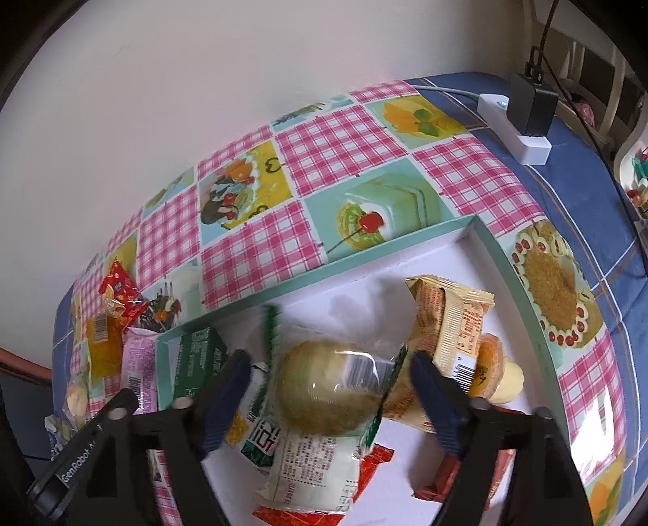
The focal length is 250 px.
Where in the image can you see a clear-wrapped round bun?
[332, 389]

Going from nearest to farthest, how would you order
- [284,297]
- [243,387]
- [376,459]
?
[243,387], [376,459], [284,297]

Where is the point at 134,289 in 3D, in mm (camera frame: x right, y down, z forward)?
(-253, 6, 254)

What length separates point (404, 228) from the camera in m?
0.20

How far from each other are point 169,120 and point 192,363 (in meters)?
0.32

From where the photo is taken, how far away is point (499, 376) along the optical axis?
0.334 ft

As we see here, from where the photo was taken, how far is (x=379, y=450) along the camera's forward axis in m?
0.14

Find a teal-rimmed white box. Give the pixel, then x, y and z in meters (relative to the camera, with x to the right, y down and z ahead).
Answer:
(389,253), at (0.042, -0.022, 0.170)

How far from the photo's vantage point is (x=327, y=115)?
0.892 feet

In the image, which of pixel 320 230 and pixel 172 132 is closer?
pixel 320 230

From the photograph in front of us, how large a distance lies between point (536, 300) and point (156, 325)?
1.213ft

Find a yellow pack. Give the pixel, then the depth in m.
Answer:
(449,324), 0.121 m

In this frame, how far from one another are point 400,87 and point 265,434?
43.6 centimetres

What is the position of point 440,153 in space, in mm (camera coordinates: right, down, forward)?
(117, -137, 214)

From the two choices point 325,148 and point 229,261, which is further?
point 325,148

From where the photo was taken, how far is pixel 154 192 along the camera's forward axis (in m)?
0.32

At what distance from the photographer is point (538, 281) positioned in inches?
5.72

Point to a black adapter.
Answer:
(522, 117)

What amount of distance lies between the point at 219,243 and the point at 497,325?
265mm

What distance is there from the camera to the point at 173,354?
0.20 m

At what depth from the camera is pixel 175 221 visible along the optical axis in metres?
0.28
